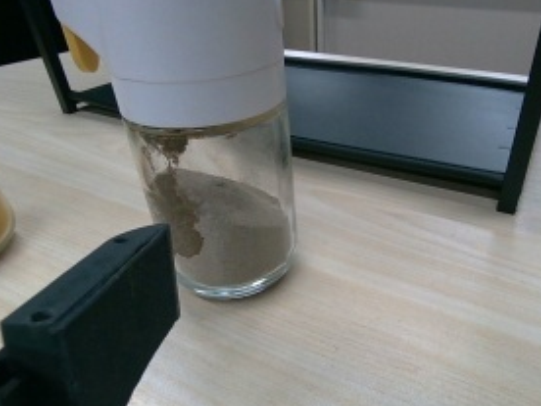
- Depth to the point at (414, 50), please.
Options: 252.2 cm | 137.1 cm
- 137.1 cm
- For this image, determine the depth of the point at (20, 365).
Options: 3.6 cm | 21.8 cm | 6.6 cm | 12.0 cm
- 6.6 cm
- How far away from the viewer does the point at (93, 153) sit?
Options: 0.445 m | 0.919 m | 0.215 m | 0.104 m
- 0.445 m
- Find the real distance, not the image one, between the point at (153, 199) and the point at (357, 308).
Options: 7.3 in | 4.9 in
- 4.9 in
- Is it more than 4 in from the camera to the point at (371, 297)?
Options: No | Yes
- Yes
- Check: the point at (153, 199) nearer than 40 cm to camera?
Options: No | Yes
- Yes
